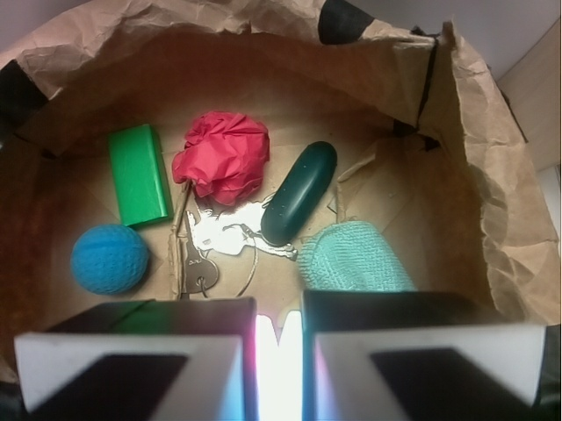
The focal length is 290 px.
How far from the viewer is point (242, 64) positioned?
6.82 inches

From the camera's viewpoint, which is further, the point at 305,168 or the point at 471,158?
the point at 305,168

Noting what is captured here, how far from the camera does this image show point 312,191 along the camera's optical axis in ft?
0.574

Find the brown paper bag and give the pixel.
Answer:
[492, 220]

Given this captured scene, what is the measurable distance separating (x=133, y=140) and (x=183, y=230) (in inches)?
2.60

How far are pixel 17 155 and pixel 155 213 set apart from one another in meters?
0.086

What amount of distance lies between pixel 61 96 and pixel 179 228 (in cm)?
9.8

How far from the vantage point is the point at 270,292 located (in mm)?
187

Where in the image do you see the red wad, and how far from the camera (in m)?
[224,157], 0.156 m

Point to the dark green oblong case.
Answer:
(299, 194)

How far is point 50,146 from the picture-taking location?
0.171 metres

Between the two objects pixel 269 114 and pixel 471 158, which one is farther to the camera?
pixel 269 114

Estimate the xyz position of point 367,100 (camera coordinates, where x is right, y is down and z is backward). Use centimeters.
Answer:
(5.2, -5.9, -14.8)

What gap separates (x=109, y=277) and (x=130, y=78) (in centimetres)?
11.1

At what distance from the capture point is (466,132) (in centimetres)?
8.5

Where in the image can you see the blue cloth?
(356,258)

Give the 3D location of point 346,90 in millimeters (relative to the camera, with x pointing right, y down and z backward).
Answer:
(43, -66, -153)

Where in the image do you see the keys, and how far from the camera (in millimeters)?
(230, 238), 190 millimeters

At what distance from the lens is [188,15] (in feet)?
0.379

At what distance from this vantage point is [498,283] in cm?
8.7

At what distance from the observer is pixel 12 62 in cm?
10.1

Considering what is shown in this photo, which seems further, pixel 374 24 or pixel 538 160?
pixel 538 160
